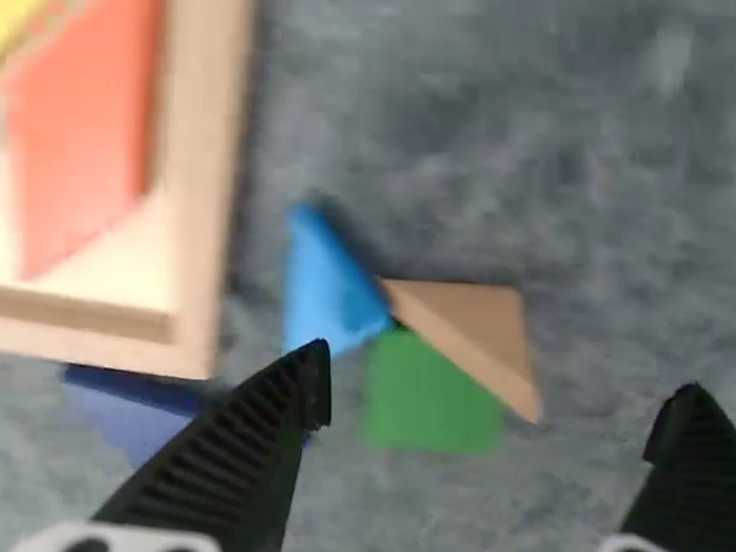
farther one between the blue triangle near (324, 291) and pixel (553, 439): pixel (553, 439)
line length pixel (683, 498) to pixel (99, 232): 5.0 inches
direct distance pixel (126, 455)–the blue triangle near (324, 291): 3.2 inches
pixel (485, 460) z-depth: 6.6 inches
